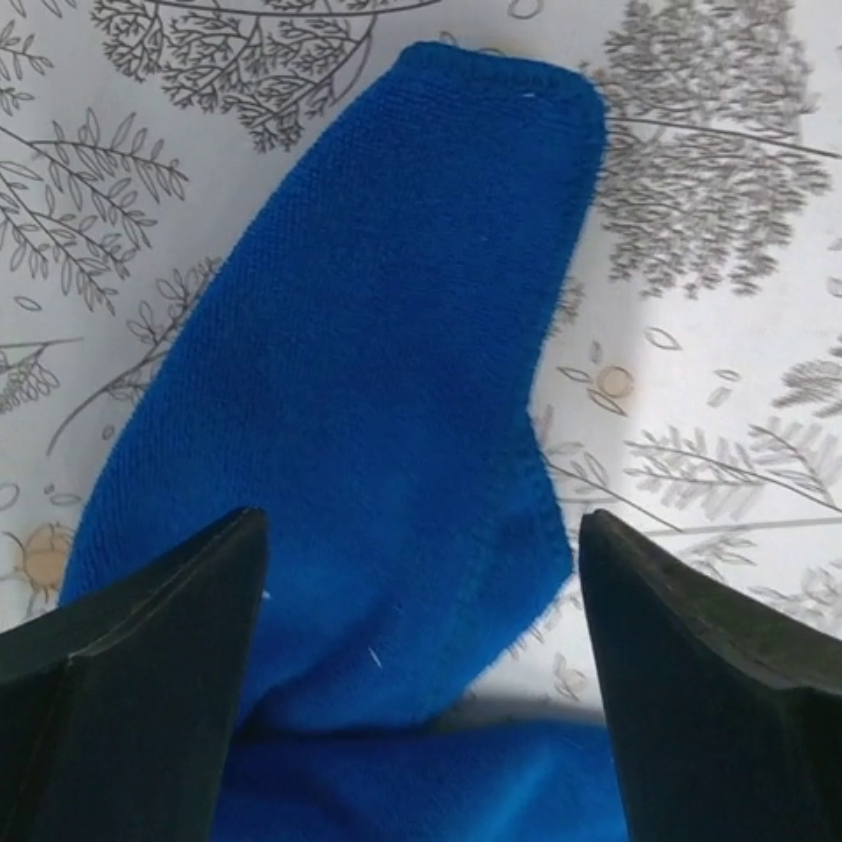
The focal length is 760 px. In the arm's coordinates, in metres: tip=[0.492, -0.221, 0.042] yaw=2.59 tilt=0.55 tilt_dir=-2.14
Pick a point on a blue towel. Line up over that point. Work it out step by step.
Blue towel: at (330, 411)
Where the gripper would land: (422, 477)
Gap right in the image ≈ -0.019 m
Gap up in the image ≈ 0.016 m
Image right, in the arm's axes = (cos(yaw), sin(yaw)) = (cos(2.59), sin(2.59)) = (-0.852, 0.524)
Image up, in the arm's axes = (-sin(yaw), cos(yaw)) = (-0.524, -0.852)
Move = gap right × image right + gap up × image up = -0.019 × (-0.852, 0.524) + 0.016 × (-0.524, -0.852) = (0.008, -0.024) m
New position = tip + move = (0.492, -0.221) + (0.008, -0.024) = (0.500, -0.245) m
Distance to move = √(0.008² + (-0.024)²) = 0.025 m
Lined up before the move (within 0.02 m)? 0.025 ≥ 0.02, so no
